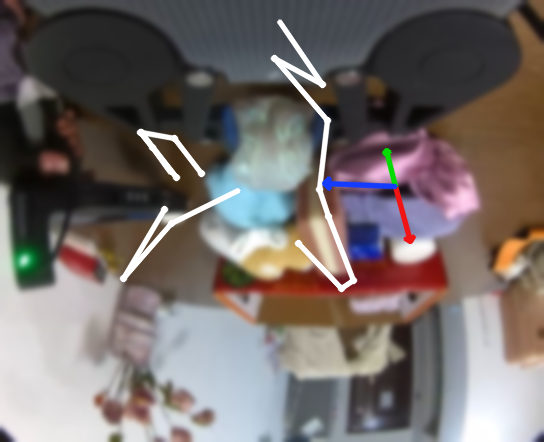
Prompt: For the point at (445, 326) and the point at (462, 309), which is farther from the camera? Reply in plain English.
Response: The point at (445, 326) is the more distant one.

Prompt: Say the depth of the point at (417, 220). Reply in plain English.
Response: 8.5 inches, roughly.

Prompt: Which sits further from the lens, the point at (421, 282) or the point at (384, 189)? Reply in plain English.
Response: The point at (421, 282) is the farther one.

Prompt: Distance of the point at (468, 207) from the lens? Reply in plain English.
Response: The point at (468, 207) sits about 5.8 inches away.

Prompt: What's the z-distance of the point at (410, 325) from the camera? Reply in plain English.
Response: About 149.7 inches.

